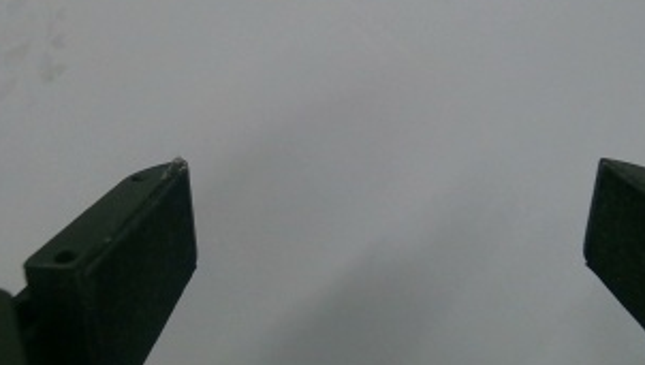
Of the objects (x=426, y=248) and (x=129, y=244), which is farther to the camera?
(x=426, y=248)

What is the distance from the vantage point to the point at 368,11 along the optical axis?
210 millimetres

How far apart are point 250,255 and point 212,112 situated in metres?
0.07

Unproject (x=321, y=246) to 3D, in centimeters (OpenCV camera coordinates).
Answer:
(0.0, 2.1, 15.5)

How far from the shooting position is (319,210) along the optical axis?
0.531ft

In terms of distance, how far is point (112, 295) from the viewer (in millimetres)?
68

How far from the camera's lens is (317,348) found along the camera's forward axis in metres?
0.14

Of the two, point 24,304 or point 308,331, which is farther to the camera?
point 308,331

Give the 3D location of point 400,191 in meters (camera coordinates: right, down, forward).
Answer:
(0.027, 0.003, 0.161)

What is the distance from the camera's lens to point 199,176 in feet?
0.58

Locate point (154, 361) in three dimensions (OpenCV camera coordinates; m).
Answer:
(-0.050, 0.054, 0.144)

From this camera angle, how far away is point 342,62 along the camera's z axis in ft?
0.64

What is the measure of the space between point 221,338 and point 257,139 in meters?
0.07

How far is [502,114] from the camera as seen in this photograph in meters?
0.17

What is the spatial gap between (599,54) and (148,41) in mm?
200

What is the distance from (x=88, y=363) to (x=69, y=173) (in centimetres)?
14.3

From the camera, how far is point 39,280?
6.3cm

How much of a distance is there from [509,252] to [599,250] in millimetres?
49

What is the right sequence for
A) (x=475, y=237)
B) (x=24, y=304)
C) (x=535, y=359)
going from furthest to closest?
(x=475, y=237) > (x=535, y=359) > (x=24, y=304)

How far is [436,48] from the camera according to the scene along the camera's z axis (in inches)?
7.55

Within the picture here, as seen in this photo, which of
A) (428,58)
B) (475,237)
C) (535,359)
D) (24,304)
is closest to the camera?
(24,304)

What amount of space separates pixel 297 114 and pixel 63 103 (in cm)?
11.0

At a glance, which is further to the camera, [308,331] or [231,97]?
[231,97]
